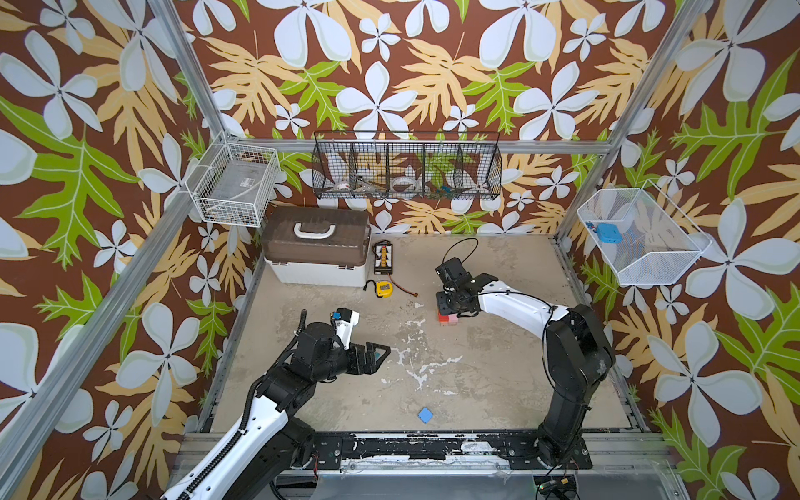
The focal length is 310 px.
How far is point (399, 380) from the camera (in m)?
0.874
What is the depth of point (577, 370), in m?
0.487
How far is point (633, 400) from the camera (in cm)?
88.4
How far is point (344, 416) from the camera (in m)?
0.815
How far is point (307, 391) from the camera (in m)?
0.562
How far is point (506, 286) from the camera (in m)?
0.642
